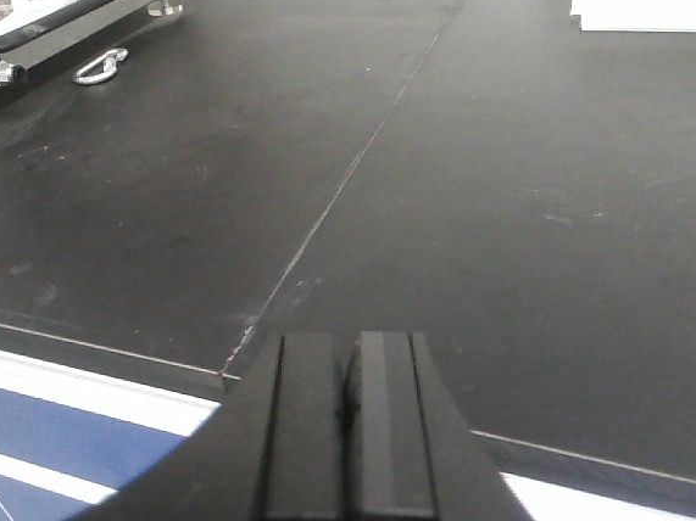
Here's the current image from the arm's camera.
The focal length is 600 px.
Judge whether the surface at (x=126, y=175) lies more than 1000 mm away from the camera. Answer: no
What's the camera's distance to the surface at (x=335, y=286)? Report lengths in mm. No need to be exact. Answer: 348 mm
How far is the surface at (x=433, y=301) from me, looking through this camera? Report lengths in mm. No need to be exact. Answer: 328 mm
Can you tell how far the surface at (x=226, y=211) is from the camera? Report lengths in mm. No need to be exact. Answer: 427 mm
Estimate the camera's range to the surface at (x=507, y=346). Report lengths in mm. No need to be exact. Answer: 298 mm
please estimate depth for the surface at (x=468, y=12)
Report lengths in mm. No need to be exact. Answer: 730 mm
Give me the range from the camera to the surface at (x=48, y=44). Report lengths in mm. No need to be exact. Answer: 624 mm
